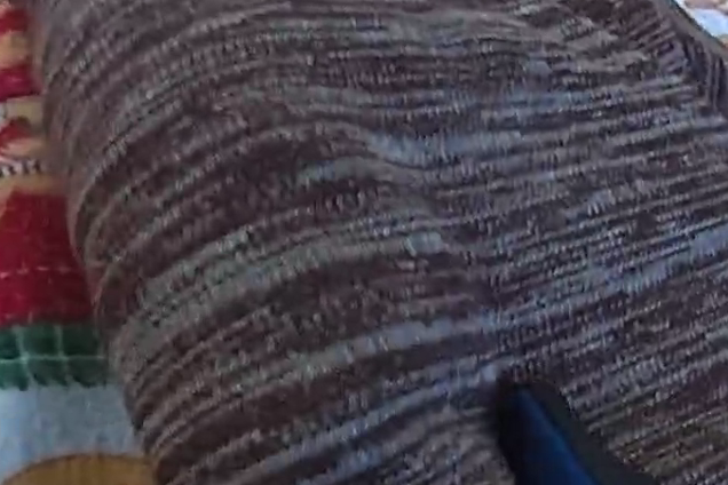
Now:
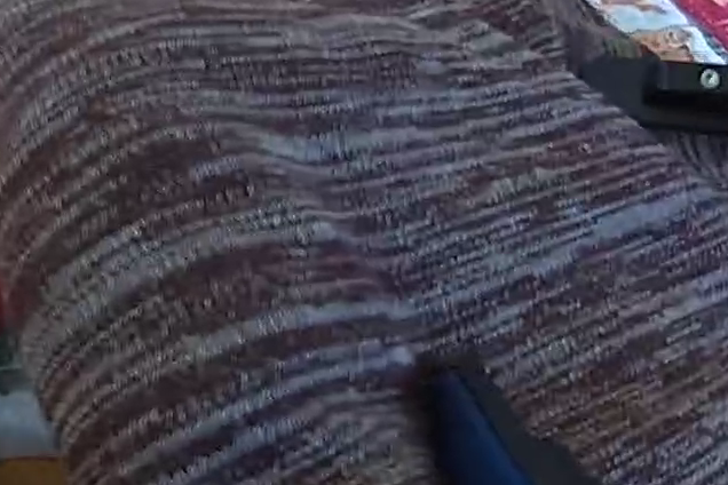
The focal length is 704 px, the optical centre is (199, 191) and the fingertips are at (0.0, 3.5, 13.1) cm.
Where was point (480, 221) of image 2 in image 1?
[579, 233]
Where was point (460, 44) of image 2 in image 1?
[565, 43]
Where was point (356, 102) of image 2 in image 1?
[462, 103]
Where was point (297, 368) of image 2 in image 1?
[404, 388]
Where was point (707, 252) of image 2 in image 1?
out of view
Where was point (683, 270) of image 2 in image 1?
out of view
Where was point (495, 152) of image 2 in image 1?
[596, 160]
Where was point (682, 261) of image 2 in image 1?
out of view
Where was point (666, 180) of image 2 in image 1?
out of view
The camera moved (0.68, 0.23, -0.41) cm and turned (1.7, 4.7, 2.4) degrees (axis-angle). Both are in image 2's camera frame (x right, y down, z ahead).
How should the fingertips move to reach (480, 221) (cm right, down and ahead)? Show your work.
In image 1: (579, 233)
Lens distortion: too large to triangulate
Estimated depth ≈ 11.3 cm
Right of the camera ≈ 4.8 cm
Down from the camera ≈ 0.5 cm
From the fingertips = (right, down, depth) - fingertips = (4.8, 0.5, 11.3) - (0.0, 3.5, 13.1) = (4.8, -3.0, -1.8) cm
If I closed now, would that point be between the fingertips? no
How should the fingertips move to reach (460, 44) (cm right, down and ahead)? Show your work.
In image 1: (565, 43)
Lens distortion: too large to triangulate
Estimated depth ≈ 14.5 cm
Right of the camera ≈ 5.8 cm
Down from the camera ≈ -3.3 cm
From the fingertips = (right, down, depth) - fingertips = (5.8, -3.3, 14.5) - (0.0, 3.5, 13.1) = (5.8, -6.8, 1.4) cm
If I closed now, would that point be between the fingertips? no
